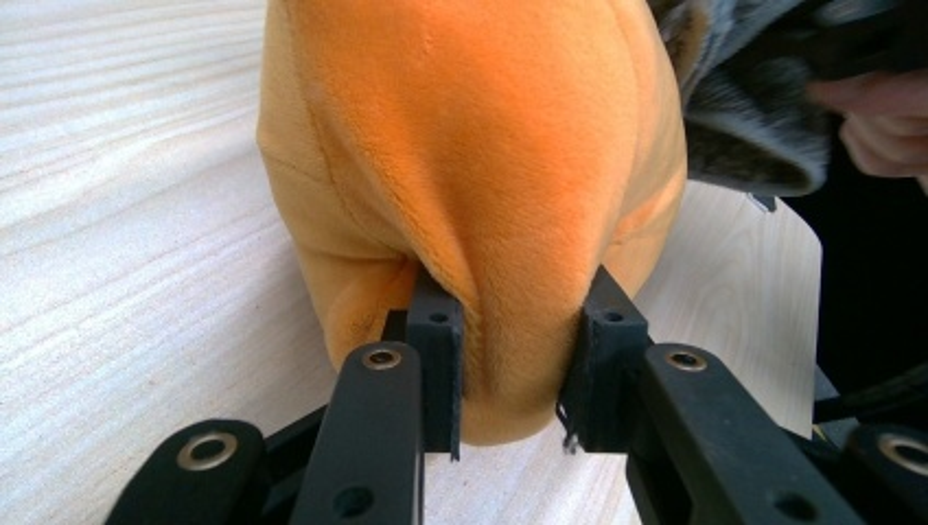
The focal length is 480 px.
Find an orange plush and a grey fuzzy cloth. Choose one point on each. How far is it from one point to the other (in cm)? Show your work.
Orange plush: at (471, 125), depth ≈ 7.1 cm
Grey fuzzy cloth: at (756, 125), depth ≈ 15.3 cm
Gap in the image plane ≈ 9.7 cm
Depth gap = 15.3 - 7.1 = 8.2 cm
Straight-line distance = √(gap in the image plane² + depth gap²) = √(9.7² + 8.2²) = 12.7 cm
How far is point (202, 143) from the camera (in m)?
0.168
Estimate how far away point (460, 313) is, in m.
0.081
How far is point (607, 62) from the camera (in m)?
0.072
